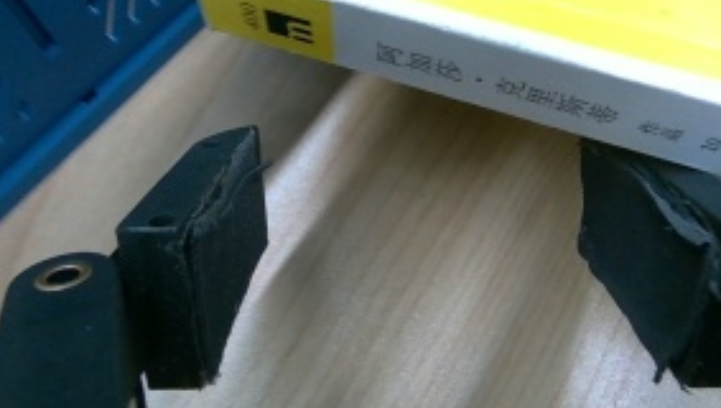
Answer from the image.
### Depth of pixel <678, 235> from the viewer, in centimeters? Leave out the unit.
7.1

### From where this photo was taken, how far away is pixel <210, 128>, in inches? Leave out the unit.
5.0

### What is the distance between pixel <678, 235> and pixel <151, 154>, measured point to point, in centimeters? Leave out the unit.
10.5

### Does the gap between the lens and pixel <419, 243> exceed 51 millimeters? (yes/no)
Yes

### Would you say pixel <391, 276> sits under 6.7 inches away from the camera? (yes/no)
Yes

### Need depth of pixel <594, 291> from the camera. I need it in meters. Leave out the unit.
0.109

